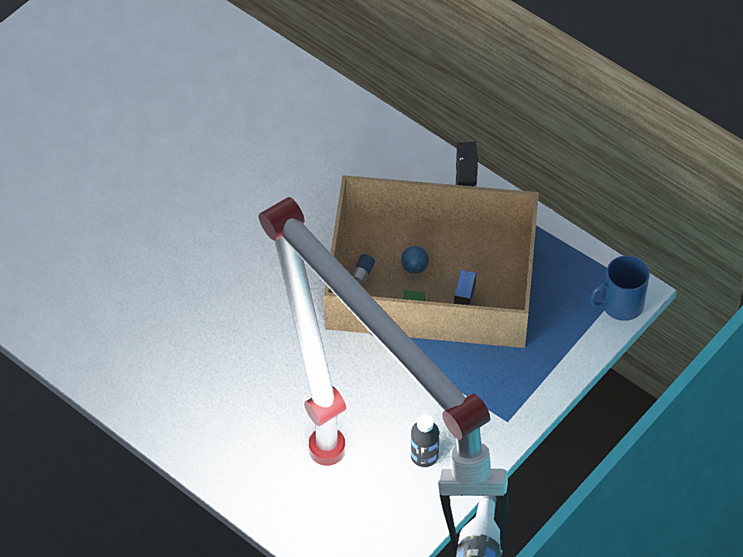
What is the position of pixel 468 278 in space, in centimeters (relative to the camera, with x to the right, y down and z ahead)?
(19.4, -0.1, 426.5)

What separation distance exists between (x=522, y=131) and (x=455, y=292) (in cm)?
73.0

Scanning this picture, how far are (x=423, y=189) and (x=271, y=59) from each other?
0.560m

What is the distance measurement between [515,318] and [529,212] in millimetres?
295

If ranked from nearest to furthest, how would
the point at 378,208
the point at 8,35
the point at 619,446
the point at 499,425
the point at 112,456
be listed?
1. the point at 619,446
2. the point at 499,425
3. the point at 378,208
4. the point at 8,35
5. the point at 112,456

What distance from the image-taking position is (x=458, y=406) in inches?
137.73

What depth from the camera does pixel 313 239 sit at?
3621 millimetres

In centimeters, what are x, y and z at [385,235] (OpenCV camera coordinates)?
(3.0, -8.9, 440.7)

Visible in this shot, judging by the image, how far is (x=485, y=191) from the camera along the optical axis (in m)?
4.328

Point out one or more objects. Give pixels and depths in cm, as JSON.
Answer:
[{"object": "battery", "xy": [363, 268], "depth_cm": 431.9}, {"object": "box", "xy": [465, 288], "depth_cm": 425.1}]

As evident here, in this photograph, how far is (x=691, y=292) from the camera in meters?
4.818

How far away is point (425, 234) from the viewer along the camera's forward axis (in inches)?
173.57

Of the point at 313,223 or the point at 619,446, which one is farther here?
the point at 313,223

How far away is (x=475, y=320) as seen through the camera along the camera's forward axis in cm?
419.0

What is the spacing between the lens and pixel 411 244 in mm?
4393

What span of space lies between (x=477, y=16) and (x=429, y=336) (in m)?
0.817

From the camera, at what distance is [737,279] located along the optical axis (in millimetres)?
4663

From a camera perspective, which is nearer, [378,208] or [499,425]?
[499,425]
